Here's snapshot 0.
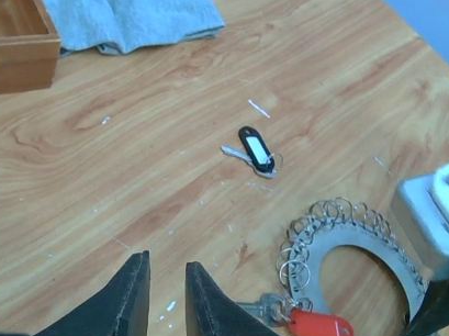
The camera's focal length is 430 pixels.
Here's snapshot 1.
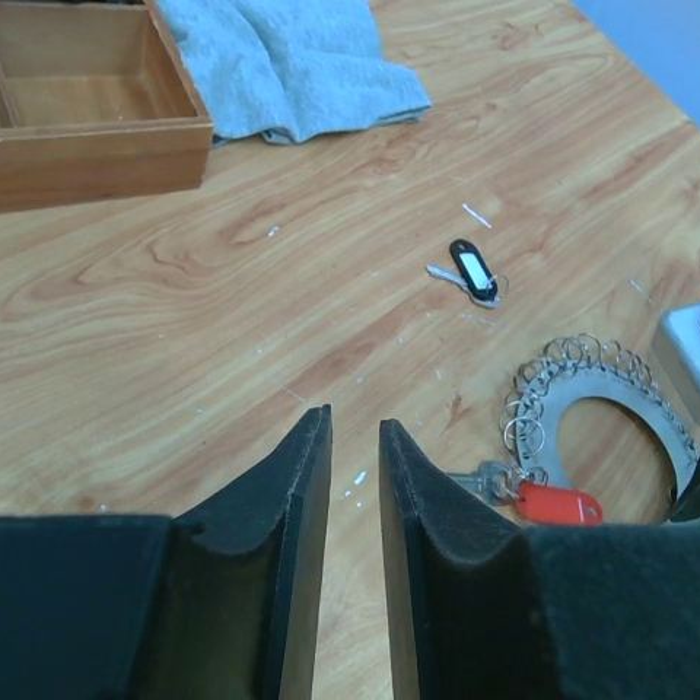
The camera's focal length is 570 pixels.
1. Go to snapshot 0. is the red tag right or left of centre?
Right
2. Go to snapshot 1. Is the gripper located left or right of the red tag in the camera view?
Left
